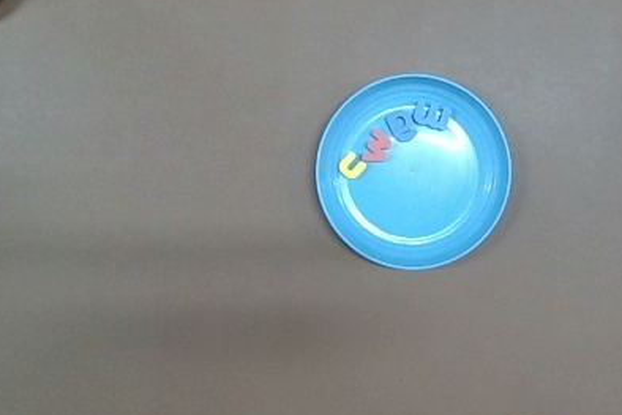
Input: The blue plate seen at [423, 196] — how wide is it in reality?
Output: 199 millimeters or so.
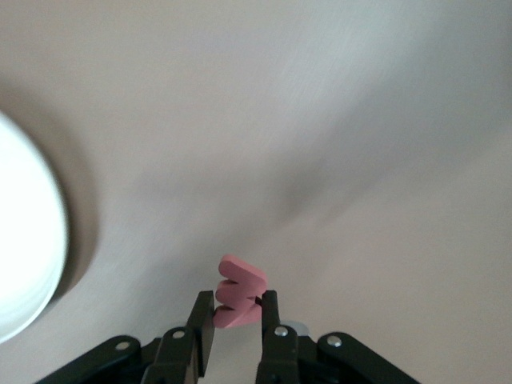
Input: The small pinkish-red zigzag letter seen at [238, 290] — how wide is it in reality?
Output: 22 millimeters or so.
